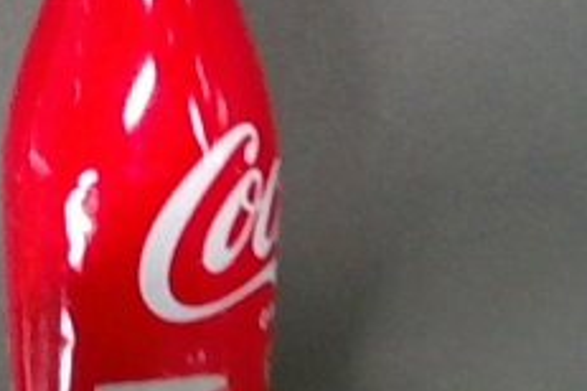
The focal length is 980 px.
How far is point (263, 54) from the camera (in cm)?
20.7
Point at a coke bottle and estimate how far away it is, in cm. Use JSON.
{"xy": [141, 262], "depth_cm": 16.3}
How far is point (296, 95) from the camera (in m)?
0.207
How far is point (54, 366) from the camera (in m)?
0.170
